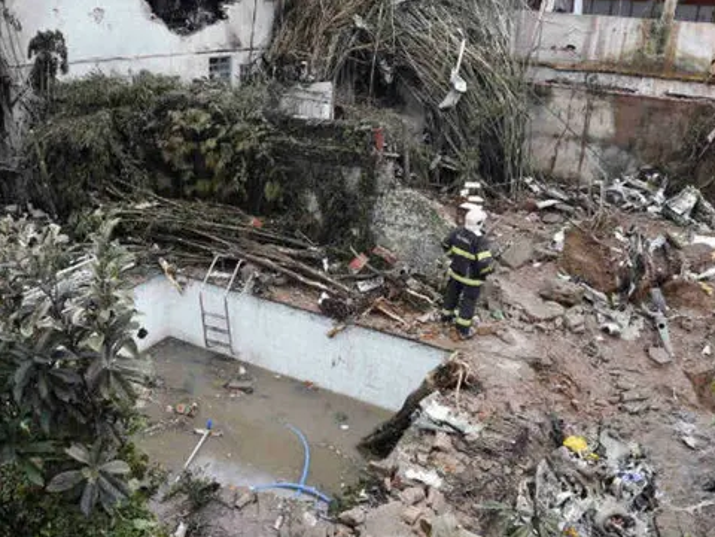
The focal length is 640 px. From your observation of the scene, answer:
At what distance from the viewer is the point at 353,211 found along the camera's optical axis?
9.80 meters

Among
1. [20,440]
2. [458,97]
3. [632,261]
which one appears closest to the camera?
[20,440]

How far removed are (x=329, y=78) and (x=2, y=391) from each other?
1122cm

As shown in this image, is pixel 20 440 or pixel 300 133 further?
pixel 300 133

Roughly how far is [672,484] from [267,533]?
404 centimetres

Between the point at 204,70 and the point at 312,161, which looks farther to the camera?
the point at 204,70

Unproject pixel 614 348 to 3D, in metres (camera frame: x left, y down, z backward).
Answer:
(-3.32, 1.03, -8.47)

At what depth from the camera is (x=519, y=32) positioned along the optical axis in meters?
14.6

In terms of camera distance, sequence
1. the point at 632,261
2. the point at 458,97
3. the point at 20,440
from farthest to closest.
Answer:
the point at 458,97 → the point at 632,261 → the point at 20,440

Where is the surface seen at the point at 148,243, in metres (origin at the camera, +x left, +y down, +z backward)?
(3.32, -0.39, -10.03)

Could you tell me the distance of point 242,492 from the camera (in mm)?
6211

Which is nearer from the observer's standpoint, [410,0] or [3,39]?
[3,39]

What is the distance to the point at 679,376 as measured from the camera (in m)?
8.12

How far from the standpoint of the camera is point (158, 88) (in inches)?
424

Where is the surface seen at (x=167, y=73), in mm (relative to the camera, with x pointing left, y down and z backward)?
(3846, -3936, -12709)

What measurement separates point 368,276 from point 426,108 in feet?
17.8

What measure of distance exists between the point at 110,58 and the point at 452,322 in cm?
789

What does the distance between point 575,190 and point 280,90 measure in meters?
6.36

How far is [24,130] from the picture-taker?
10.5 meters

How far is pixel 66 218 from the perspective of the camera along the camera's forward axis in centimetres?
1034

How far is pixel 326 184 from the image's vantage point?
9904 millimetres

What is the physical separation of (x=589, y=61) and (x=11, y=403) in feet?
46.3

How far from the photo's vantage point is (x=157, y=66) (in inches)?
492
